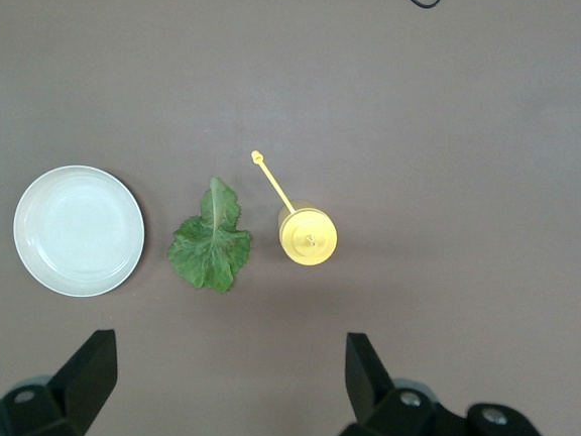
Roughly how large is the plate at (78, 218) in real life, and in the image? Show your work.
Actual size ≈ 19.7 cm
Endpoints: (78, 166), (78, 296)
Size in pixels = 296 − 166 = 130 px
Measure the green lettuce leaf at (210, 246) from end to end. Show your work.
Actual size ≈ 14.0 cm
Endpoints: (188, 281), (238, 205)
Size in pixels = √((238 − 188)² + (281 − 205)²) = 91 px
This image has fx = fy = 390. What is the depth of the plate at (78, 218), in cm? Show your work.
Depth = focal length × actual size / size in pixels = 390 × 19.7 / 130 = 59.1 cm
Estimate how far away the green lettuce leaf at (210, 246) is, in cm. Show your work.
Depth = focal length × actual size / size in pixels = 390 × 14.0 / 91 = 60.0 cm
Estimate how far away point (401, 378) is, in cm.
60.4
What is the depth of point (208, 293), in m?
0.607
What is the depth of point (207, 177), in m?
0.594
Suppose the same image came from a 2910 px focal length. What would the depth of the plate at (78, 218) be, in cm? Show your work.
Depth = focal length × actual size / size in pixels = 2910 × 19.7 / 130 = 441.0 cm
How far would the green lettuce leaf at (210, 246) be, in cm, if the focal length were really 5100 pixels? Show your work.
Depth = focal length × actual size / size in pixels = 5100 × 14.0 / 91 = 784.6 cm
